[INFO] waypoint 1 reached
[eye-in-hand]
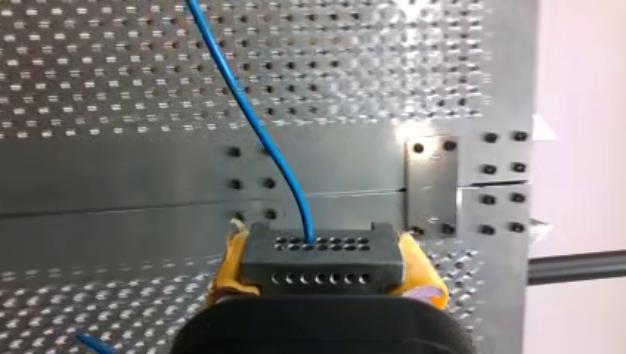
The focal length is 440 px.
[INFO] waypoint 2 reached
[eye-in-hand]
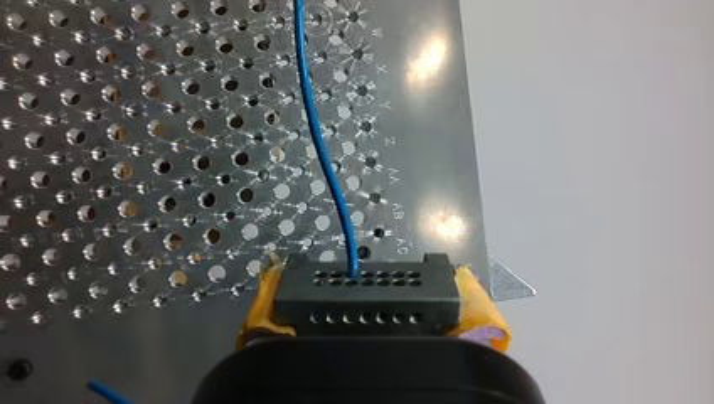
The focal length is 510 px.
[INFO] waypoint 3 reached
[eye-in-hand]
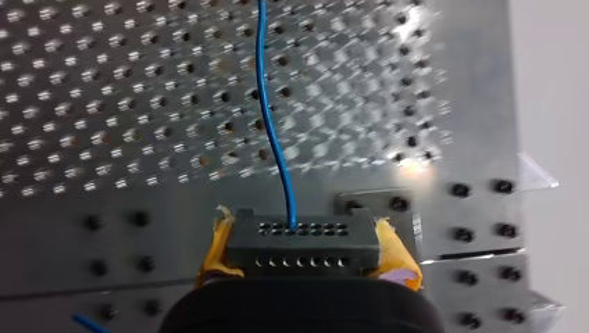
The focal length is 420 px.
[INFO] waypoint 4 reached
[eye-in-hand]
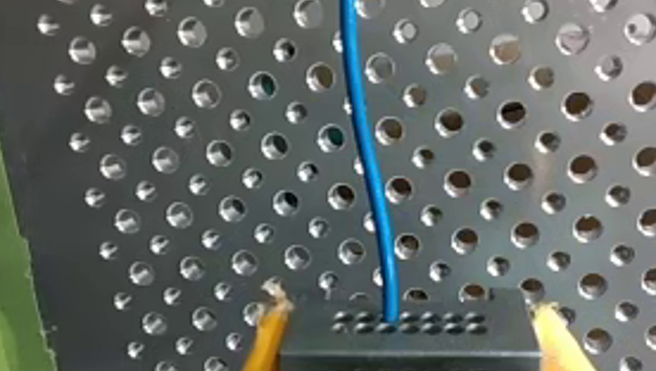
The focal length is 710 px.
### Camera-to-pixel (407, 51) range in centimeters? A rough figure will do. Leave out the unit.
23

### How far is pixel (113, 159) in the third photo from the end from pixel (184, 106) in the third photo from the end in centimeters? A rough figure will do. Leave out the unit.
5

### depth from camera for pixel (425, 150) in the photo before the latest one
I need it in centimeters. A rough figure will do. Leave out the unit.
28

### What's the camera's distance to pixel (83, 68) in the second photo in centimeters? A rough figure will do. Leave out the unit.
26

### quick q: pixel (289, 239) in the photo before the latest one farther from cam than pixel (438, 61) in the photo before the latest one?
no

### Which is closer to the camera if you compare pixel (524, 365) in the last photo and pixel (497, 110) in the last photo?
pixel (524, 365) in the last photo

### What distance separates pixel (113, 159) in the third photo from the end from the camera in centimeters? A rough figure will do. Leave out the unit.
26

